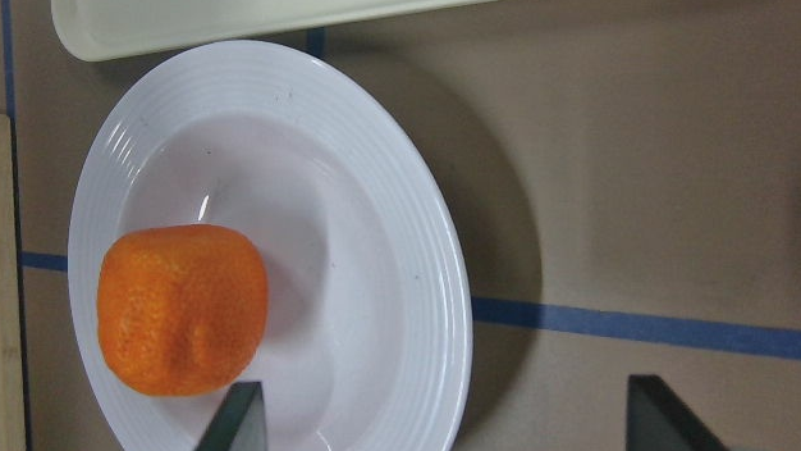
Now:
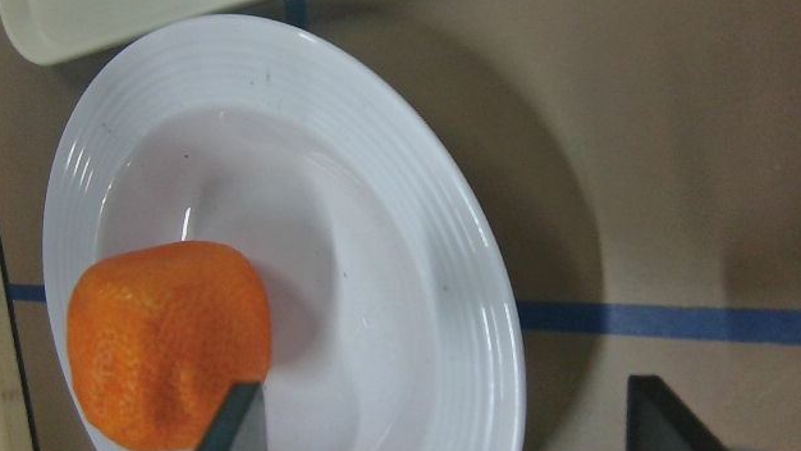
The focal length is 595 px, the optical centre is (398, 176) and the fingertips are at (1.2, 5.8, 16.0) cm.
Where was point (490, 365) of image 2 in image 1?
[446, 341]
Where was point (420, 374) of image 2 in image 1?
[388, 349]
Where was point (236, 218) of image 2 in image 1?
[244, 209]
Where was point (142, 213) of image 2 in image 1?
[164, 197]
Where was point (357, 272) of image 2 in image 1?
[344, 263]
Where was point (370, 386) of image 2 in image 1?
[345, 360]
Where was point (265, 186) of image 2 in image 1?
[273, 184]
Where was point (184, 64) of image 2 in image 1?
[219, 78]
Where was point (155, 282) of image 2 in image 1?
[182, 252]
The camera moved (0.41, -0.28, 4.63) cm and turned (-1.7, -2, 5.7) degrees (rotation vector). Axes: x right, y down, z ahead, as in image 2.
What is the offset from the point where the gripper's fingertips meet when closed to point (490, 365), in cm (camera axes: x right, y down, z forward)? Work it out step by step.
Same point in image 1: (446, 341)
Lens distortion: small
With the camera's turn undone = (446, 341) rotated by (1.7, 2, -5.7) degrees = (482, 316)
Disparity in y = 316 - 365 = -49 px
Pixels from centre = 316 - 176 = 140 px
Depth = (focal length · move down - pixels from centre · move ahead) / disparity = (595 · (-0.28) - 140 · 4.63) / (-49) = (-166.6 - 648.2) / (-49) = -814.8 / (-49) = 16.6 cm
Right of the camera = (x - centre x) · depth / focal length = (490 - 398) · 16.6 / 595 = 2.6 cm
Down from the camera = (y - centre y) · depth / focal length = (365 - 176) · 16.6 / 595 = 5.3 cm
From the fingertips = (right, down, depth) - fingertips = (2.6, 5.3, 16.6) - (1.2, 5.8, 16.0) = (1.4, -0.5, 0.6) cm
Is that point where the fingertips would close? maybe
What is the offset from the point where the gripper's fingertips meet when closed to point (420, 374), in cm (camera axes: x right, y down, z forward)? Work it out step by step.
Same point in image 1: (388, 349)
Lens distortion: small
With the camera's turn undone = (388, 349) rotated by (1.7, 2, -5.7) degrees = (425, 329)
Disparity in y = 329 - 374 = -45 px
Pixels from centre = 329 - 176 = 153 px
Depth = (focal length · move down - pixels from centre · move ahead) / disparity = (595 · (-0.28) - 153 · 4.63) / (-45) = (-166.6 - 708.39) / (-45) = -874.99 / (-45) = 19.4 cm
Right of the camera = (x - centre x) · depth / focal length = (420 - 398) · 19.4 / 595 = 0.7 cm
Down from the camera = (y - centre y) · depth / focal length = (374 - 176) · 19.4 / 595 = 6.5 cm
From the fingertips = (right, down, depth) - fingertips = (0.7, 6.5, 19.4) - (1.2, 5.8, 16.0) = (-0.5, 0.7, 3.4) cm
Is that point where the fingertips would close? no
